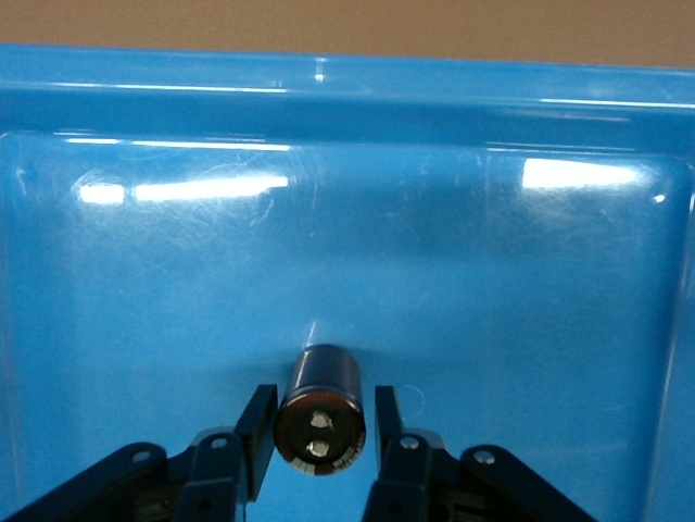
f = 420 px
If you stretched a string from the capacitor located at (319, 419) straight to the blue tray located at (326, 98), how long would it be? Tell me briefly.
I'd say 103 mm.

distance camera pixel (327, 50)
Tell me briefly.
Pixel (327, 50) sits about 162 mm away.

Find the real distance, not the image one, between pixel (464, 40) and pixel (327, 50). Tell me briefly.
Straight line: 53 mm.

